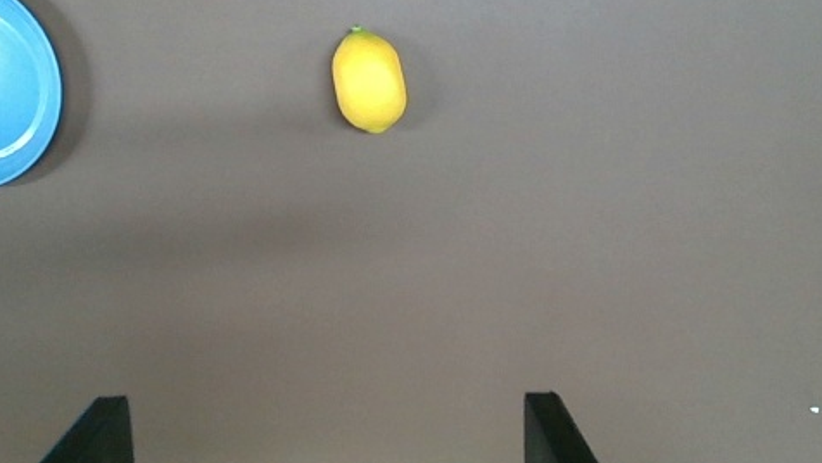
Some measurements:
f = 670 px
### What advance is still needed to bring the fingertips level with the lemon?
About 40.5 centimetres

### Is the gripper pointing at the lemon tightly enough, meaning within 4 centimetres?
No

